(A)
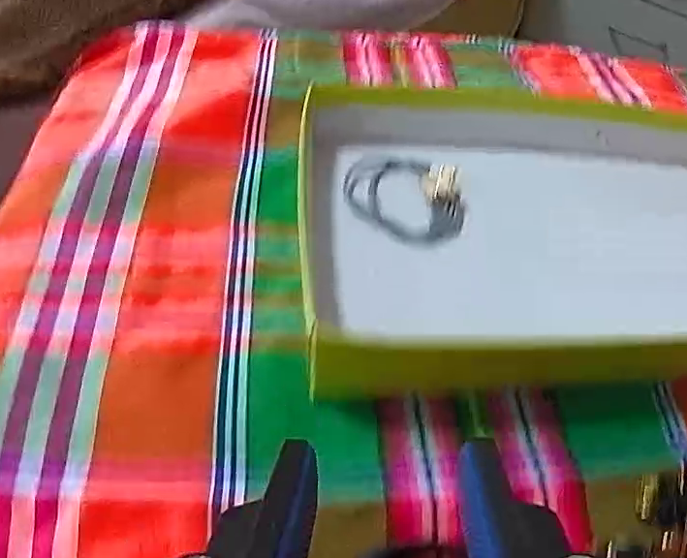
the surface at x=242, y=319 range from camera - 9 inches
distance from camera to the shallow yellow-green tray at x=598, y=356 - 7 inches
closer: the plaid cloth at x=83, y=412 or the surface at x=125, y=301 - the plaid cloth at x=83, y=412
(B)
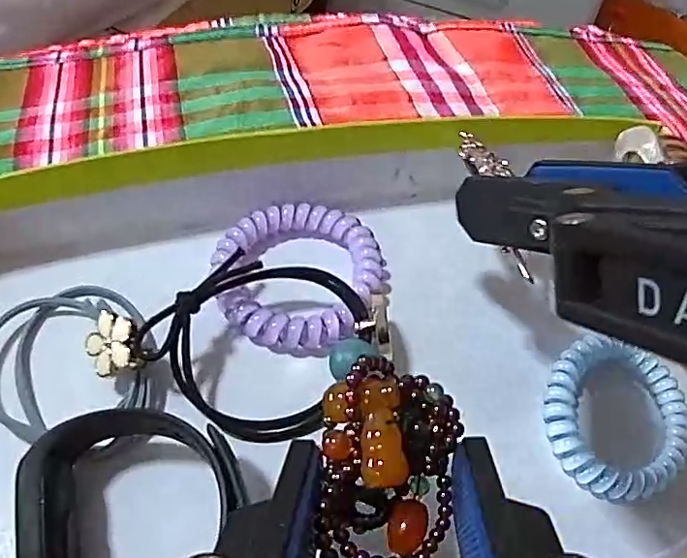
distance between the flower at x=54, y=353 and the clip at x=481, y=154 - 6 inches
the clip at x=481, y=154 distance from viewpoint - 8 inches
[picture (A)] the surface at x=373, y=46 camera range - 14 inches
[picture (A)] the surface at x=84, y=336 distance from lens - 8 inches
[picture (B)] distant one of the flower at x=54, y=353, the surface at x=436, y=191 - the surface at x=436, y=191
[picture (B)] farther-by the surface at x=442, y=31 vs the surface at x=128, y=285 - 5 inches
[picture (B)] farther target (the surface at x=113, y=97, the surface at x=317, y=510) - the surface at x=113, y=97
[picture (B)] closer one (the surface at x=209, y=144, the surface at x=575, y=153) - the surface at x=209, y=144
